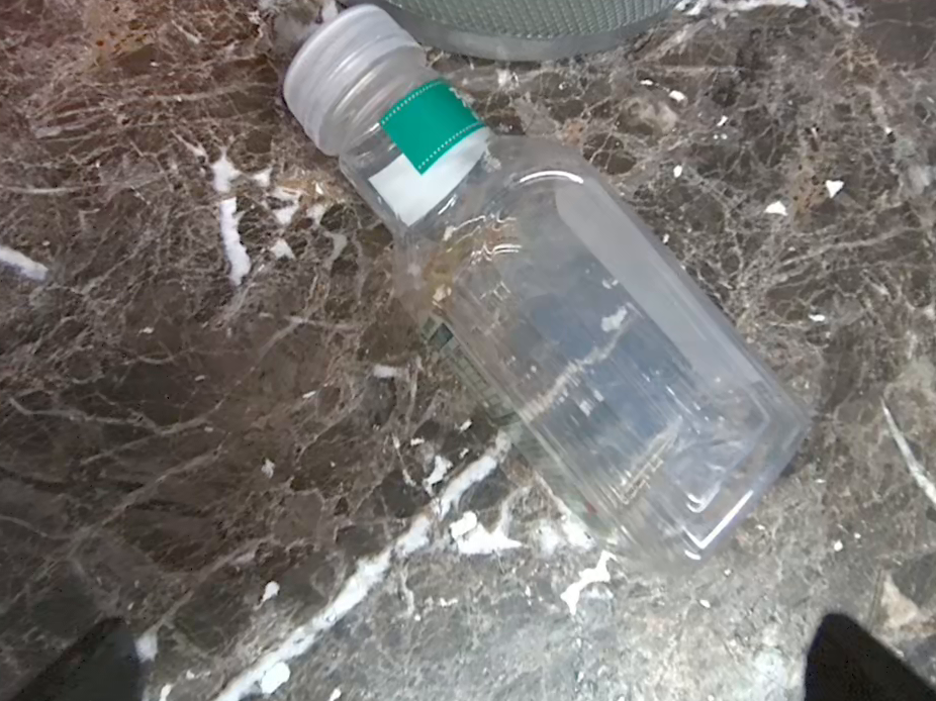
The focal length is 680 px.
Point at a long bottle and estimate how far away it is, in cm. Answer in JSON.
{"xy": [583, 337], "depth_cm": 16.7}
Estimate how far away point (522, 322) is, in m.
0.17
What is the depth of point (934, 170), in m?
0.28
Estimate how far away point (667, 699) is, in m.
0.21
